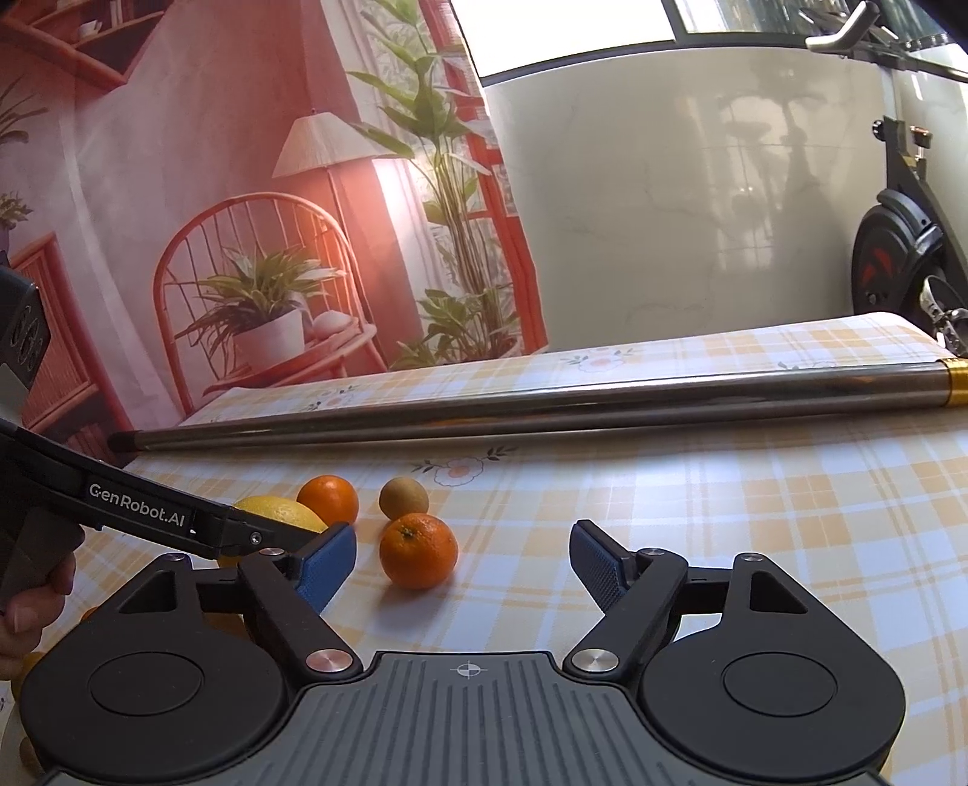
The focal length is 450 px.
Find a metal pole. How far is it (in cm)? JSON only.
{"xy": [304, 427], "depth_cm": 36.2}
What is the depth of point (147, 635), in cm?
5.3
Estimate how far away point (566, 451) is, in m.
0.264
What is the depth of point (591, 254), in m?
1.213
